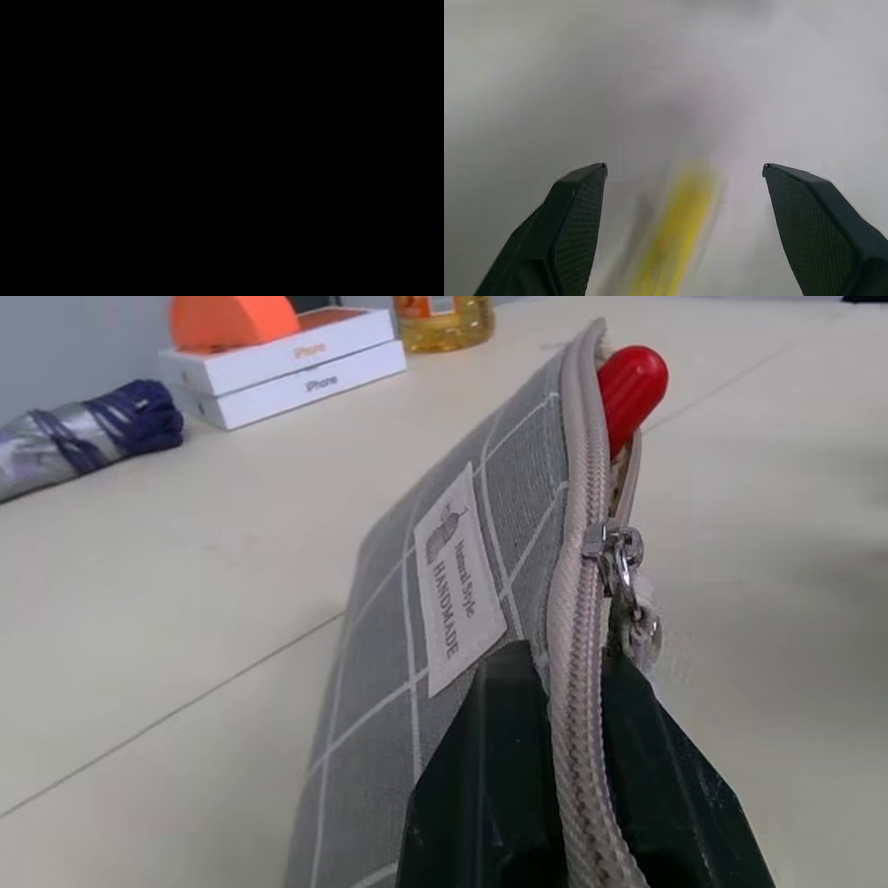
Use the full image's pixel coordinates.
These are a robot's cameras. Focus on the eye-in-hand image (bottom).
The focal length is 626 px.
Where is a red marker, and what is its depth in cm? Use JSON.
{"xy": [631, 386], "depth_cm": 12.9}
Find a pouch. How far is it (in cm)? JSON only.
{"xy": [460, 591], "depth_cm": 13.2}
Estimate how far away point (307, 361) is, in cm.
52.2
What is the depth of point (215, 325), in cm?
50.2
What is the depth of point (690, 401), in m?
0.419
